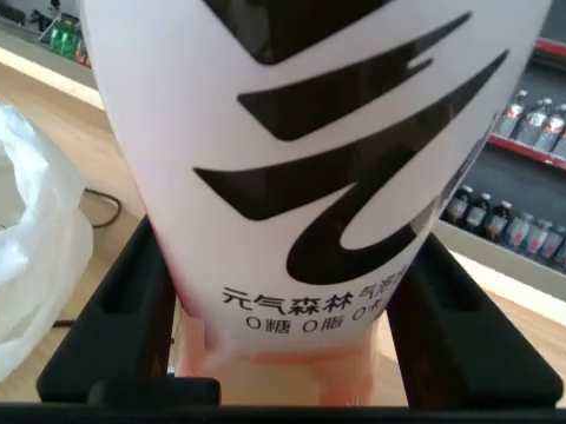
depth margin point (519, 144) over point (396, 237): 154.2cm.
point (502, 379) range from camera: 6.9cm.
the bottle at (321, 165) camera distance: 5.7cm.
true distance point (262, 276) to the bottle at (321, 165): 2.6cm.
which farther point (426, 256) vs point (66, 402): Point (426, 256).
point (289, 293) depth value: 7.5cm.
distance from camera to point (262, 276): 7.2cm.
